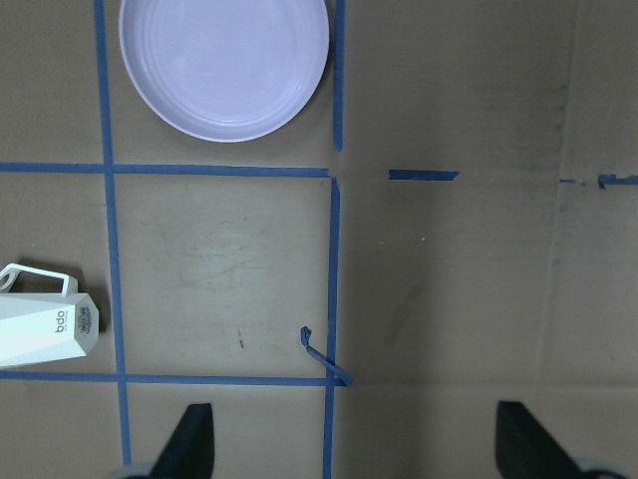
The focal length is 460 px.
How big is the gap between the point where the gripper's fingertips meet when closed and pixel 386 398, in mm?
402

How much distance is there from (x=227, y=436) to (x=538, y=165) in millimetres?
464

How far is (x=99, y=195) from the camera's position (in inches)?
19.27

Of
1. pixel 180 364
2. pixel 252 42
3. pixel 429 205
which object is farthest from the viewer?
pixel 180 364

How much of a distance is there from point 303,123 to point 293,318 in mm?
213

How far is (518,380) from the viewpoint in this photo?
0.533 m

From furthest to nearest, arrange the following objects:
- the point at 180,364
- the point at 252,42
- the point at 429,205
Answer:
the point at 180,364 → the point at 429,205 → the point at 252,42

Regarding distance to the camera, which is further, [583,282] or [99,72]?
[583,282]

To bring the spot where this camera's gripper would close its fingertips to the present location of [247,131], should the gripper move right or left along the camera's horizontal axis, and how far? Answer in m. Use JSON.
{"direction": "left", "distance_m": 0.087}

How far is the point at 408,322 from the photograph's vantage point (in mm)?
519

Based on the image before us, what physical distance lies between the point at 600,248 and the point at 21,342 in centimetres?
60.8

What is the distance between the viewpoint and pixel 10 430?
54.1 cm

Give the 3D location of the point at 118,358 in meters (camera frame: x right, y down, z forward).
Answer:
(-0.234, 0.137, 0.524)

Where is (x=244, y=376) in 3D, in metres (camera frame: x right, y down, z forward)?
(-0.090, 0.158, 0.530)

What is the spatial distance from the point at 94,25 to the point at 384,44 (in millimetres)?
290

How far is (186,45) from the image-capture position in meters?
0.457

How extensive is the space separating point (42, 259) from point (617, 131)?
62.9 cm

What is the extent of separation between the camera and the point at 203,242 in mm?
500

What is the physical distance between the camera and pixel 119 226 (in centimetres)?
49.6

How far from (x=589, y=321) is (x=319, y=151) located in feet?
1.177

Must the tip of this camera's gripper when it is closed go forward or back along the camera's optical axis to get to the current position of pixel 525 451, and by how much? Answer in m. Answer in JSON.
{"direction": "back", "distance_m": 0.036}

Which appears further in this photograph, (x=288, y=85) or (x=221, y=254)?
(x=221, y=254)

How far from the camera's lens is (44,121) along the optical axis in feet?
1.556

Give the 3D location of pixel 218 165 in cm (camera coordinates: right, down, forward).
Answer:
(-11.0, -7.7, 48.4)

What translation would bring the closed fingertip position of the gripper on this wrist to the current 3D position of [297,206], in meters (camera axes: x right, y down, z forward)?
(-0.039, -0.093, 0.332)

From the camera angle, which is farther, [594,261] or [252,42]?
[594,261]

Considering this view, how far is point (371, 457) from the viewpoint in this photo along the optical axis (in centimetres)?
55.1
